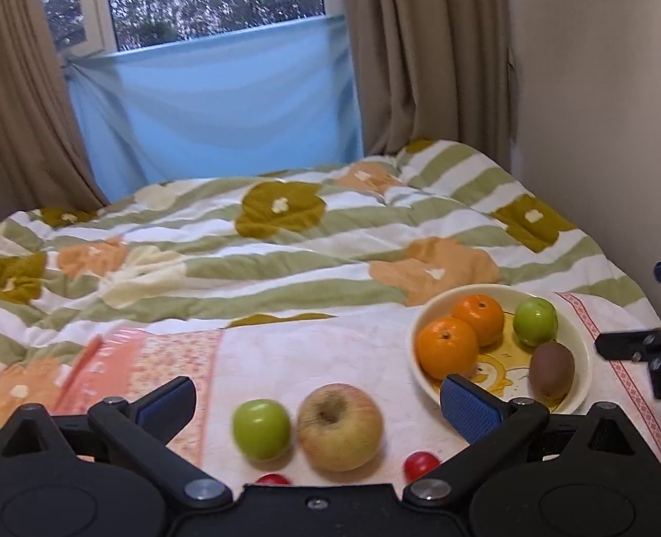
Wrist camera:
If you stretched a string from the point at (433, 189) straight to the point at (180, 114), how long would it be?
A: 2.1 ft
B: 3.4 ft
B
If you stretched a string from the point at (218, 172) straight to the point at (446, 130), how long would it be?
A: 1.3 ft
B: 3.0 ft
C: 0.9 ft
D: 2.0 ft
B
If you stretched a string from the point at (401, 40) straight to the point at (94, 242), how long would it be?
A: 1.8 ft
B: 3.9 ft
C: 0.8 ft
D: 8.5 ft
B
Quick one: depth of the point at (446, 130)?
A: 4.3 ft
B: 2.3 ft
A
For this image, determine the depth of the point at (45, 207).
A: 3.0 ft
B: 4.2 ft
B
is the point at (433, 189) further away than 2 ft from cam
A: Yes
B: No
A
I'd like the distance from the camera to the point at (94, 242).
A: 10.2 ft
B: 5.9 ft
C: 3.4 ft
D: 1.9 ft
C
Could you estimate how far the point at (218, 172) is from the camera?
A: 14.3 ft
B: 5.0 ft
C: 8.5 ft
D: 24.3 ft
B
